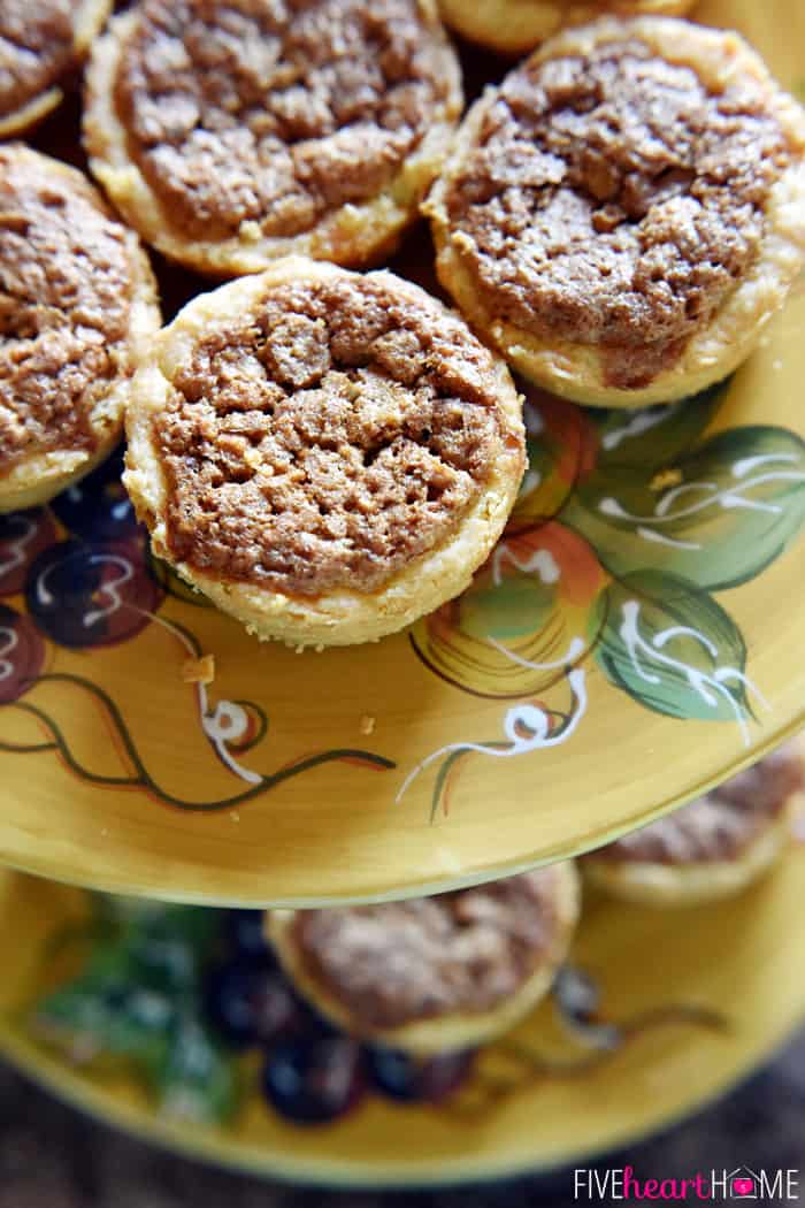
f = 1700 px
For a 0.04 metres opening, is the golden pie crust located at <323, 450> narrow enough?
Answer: no
